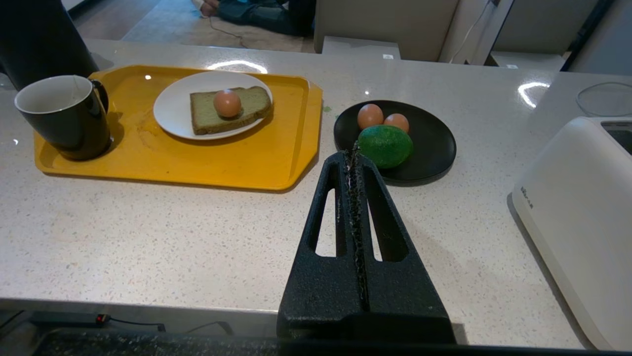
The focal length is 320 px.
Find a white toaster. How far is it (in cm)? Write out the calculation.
Pixel: (582, 212)
Edges: (572, 119), (572, 311)
Apparent size = 311 - 119 = 192 px
Physical size ≈ 21.0 cm
Distance from the camera = focal length * physical size / apparent size = 320 * 21.0 / 192 = 35.0 cm
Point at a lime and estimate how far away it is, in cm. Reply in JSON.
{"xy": [385, 145], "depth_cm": 45.4}
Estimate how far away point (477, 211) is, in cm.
45.7
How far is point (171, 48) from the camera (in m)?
0.73
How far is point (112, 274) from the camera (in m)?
0.37
